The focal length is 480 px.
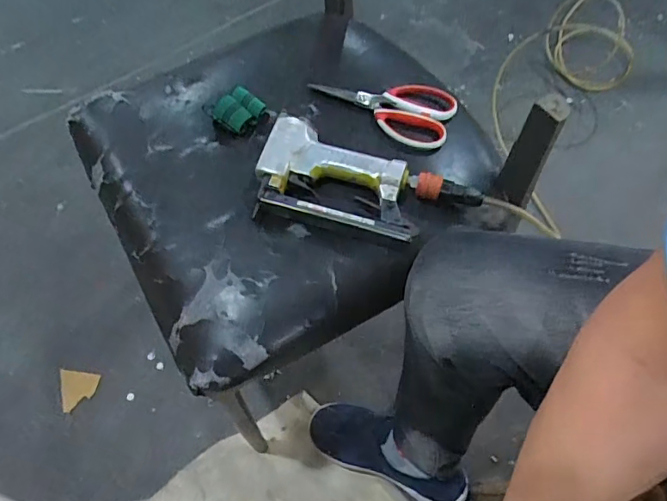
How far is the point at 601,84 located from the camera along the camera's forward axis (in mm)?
1190

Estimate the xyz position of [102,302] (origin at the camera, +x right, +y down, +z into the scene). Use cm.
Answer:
(-46.8, 10.5, 98.3)

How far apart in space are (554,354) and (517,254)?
89 mm

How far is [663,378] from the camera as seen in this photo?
0.302 metres

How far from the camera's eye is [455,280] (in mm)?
435

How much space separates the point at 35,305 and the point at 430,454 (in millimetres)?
829

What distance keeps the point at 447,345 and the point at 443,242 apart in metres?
0.100

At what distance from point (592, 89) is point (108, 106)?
1087mm

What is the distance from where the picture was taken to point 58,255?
1.069 meters

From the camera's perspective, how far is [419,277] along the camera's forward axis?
468mm

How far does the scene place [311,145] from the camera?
568mm

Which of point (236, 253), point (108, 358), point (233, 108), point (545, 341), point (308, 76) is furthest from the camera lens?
point (108, 358)

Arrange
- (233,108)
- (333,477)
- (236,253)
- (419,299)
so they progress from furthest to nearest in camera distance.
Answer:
(333,477), (233,108), (236,253), (419,299)

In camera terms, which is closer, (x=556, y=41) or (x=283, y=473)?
(x=283, y=473)

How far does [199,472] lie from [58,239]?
0.612m

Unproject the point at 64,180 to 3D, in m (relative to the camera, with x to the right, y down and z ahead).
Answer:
(-0.614, -0.160, 1.109)

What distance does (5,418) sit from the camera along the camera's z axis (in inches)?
34.99

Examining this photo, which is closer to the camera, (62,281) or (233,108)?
(233,108)

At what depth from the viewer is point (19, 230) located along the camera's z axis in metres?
1.095

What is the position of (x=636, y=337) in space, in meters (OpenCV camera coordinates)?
(0.189, 0.054, 0.303)

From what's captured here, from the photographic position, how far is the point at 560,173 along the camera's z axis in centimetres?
102.8

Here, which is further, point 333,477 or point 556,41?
point 556,41

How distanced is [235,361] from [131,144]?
1.076ft
